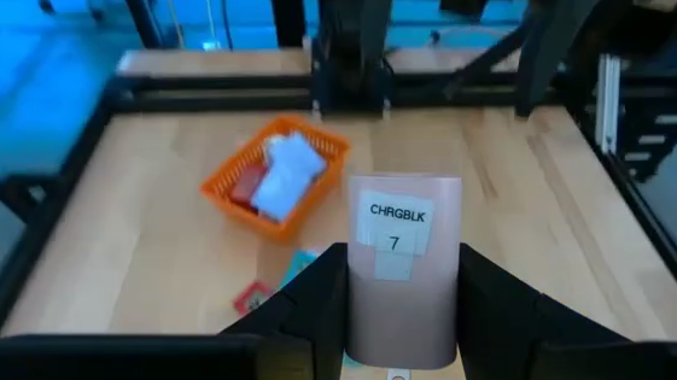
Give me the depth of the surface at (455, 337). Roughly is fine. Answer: Approximately 9 cm
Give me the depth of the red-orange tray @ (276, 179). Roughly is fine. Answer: Approximately 43 cm
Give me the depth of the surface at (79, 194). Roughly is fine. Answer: Approximately 51 cm
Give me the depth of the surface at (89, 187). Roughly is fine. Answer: Approximately 52 cm
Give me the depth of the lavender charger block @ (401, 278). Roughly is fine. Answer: Approximately 8 cm
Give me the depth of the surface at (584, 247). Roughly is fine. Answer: Approximately 45 cm
